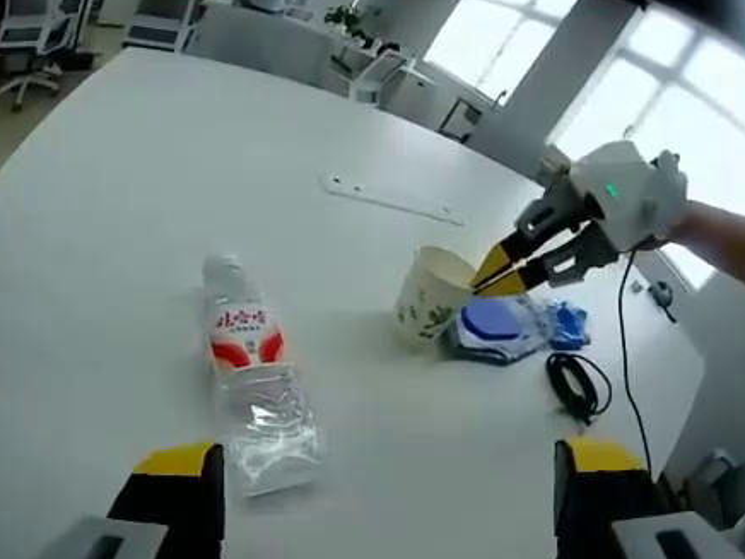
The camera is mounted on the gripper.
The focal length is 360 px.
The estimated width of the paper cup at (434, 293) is 55 millimetres.
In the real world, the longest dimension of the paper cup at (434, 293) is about 95 millimetres.
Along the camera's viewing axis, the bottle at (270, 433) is 190 millimetres out.
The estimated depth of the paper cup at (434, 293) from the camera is 312 millimetres.
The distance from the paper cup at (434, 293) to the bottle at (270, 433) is 182 millimetres.
